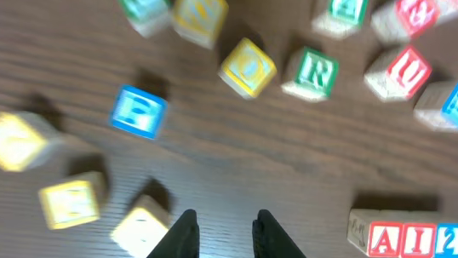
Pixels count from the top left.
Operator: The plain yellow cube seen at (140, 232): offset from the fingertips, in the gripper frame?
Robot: left 6.0 cm; down 8.3 cm; forward 7.4 cm
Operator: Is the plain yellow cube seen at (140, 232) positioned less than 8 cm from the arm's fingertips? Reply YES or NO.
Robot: NO
